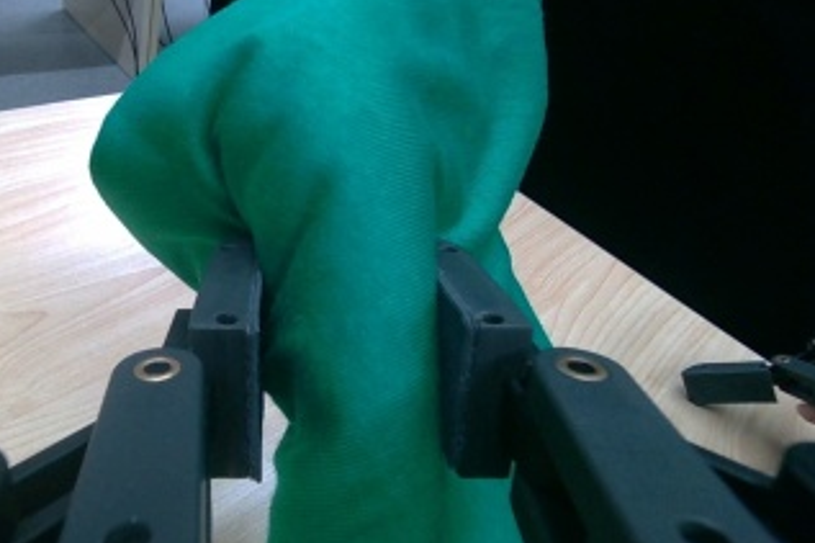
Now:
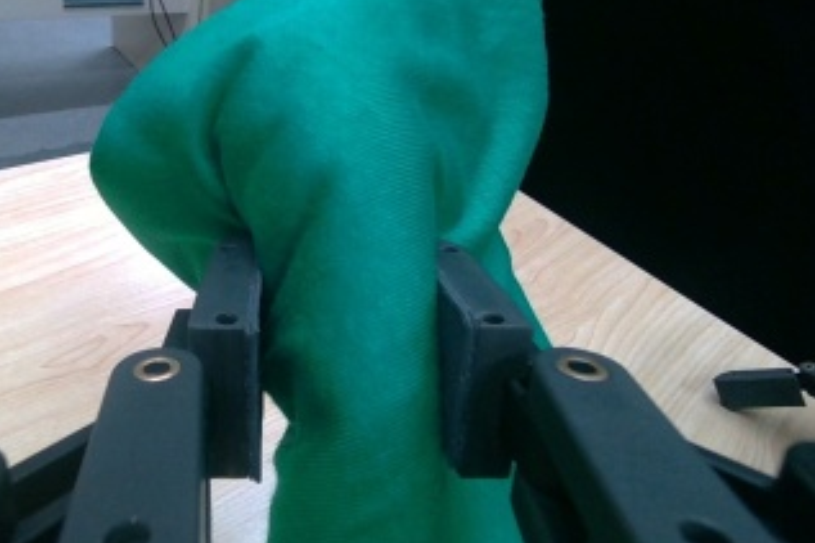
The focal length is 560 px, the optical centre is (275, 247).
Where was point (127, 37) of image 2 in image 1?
[78, 0]
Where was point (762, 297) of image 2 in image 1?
[715, 279]
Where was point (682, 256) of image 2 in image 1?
[640, 237]
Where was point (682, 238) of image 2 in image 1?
[641, 219]
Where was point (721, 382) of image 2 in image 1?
[689, 375]
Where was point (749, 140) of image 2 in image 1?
[710, 120]
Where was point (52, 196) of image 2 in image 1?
out of view
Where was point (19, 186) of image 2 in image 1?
out of view
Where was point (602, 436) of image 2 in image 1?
on the gripper
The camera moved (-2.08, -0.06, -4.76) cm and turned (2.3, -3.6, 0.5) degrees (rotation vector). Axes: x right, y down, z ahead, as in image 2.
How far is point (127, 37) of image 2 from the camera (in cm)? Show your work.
In image 1: (78, 0)
Lens distortion: small
With the camera's turn undone = (78, 0) rotated by (-2.3, 3.6, -0.5) degrees = (118, 32)
Disparity in x = 118 − 127 = -9 px, too small to triangulate
Depth by eye ≈ 189.9 cm
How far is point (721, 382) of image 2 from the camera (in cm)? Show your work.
In image 1: (689, 375)
Lens distortion: small
With the camera's turn undone = (689, 375) rotated by (-2.3, 3.6, -0.5) degrees = (752, 402)
Disparity in x = 752 − 721 = 31 px
Pixels from centre = 752 − 275 = 477 px
Depth = (focal length × move right − pixels from centre × move ahead) ÷ disparity = (560 × (-2.08) − 477 × (-4.76)) ÷ 31 = (-1164.8 − (-2270.52)) ÷ 31 = 1105.72 ÷ 31 = 35.7 cm
